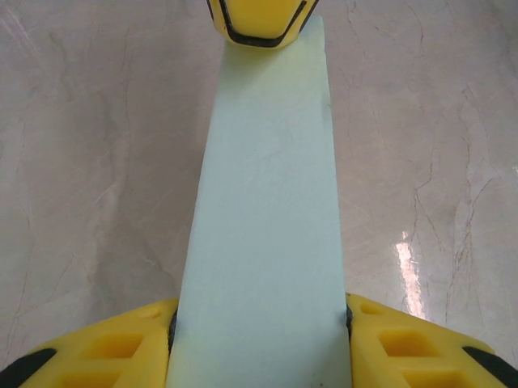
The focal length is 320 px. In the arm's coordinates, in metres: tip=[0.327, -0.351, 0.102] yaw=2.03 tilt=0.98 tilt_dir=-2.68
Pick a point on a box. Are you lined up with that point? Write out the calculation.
Box: pixel (263, 202)
Going straight down, the gripper lands at: (257, 315)
Error right in the picture ≈ 0.002 m
Error up in the picture ≈ 0.026 m
Picture right, in the arm's axes = (cos(yaw), sin(yaw)) = (cos(2.03), sin(2.03)) = (-0.443, 0.896)
Picture up, in the arm's axes = (-sin(yaw), cos(yaw)) = (-0.896, -0.443)
Move = error right × picture right + error up × picture up = 0.002 × (-0.443, 0.896) + 0.026 × (-0.896, -0.443) = (-0.024, -0.010) m
Goal = tip + move = (0.327, -0.351) + (-0.024, -0.010) = (0.303, -0.361) m
Length of the move = √((-0.024)² + (-0.010)²) = 0.026 m
Lined up (within 0.02 m)? 0.026 ≥ 0.02, so no
